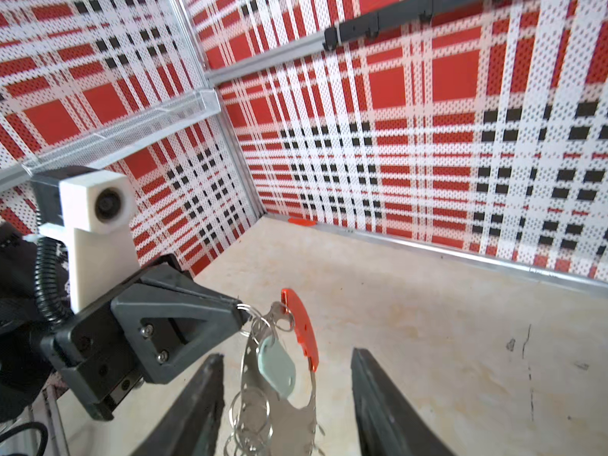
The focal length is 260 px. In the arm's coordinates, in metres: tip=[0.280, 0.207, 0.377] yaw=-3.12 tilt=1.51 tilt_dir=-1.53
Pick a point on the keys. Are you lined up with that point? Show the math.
Keys: at (276, 365)
Going straight down, the gripper lands: below the picture
Error right in the picture ≈ -0.021 m
Error up in the picture ≈ 0.041 m
Picture right, in the arm's axes = (cos(yaw), sin(yaw)) = (cos(-3.12), sin(-3.12)) = (-1.000, -0.022)
Picture up, in the arm's axes = (-sin(yaw), cos(yaw)) = (0.022, -1.000)
Move = error right × picture right + error up × picture up = -0.021 × (-1.000, -0.022) + 0.041 × (0.022, -1.000) = (0.022, -0.041) m
New position = tip + move = (0.280, 0.207) + (0.022, -0.041) = (0.302, 0.166) m
Distance to move = √(0.022² + (-0.041)²) = 0.047 m
Lined up (within 0.02 m)? 0.047 ≥ 0.02, so no
